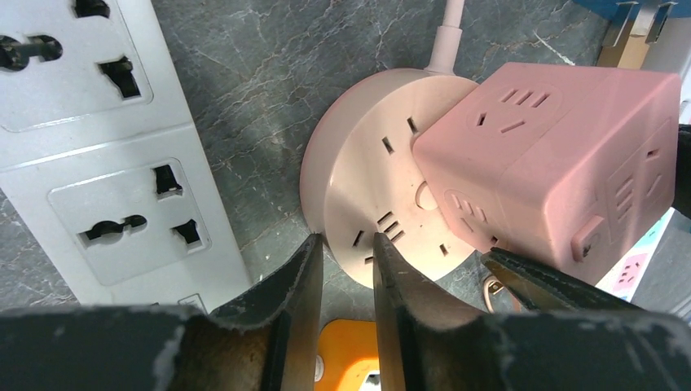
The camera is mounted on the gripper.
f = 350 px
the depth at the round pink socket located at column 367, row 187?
The round pink socket located at column 367, row 187 sits about 13.9 cm away.

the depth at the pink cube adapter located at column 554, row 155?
The pink cube adapter located at column 554, row 155 sits about 9.9 cm away.

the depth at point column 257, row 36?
Point column 257, row 36 sits about 12.8 cm away.

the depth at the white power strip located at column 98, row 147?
The white power strip located at column 98, row 147 sits about 9.4 cm away.

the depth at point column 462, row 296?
Point column 462, row 296 sits about 24.4 cm away.

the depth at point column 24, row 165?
Point column 24, row 165 sits about 8.8 cm away.

